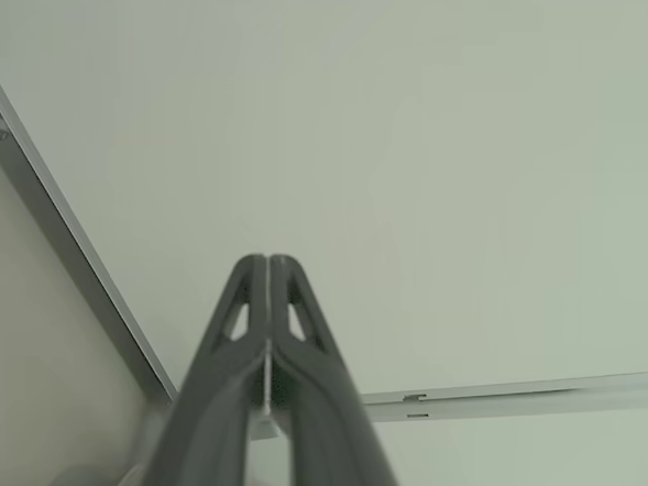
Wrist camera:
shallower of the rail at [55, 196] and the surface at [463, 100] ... surface at [463, 100]
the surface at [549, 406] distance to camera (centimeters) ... 84
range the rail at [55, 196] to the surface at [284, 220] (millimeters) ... 302
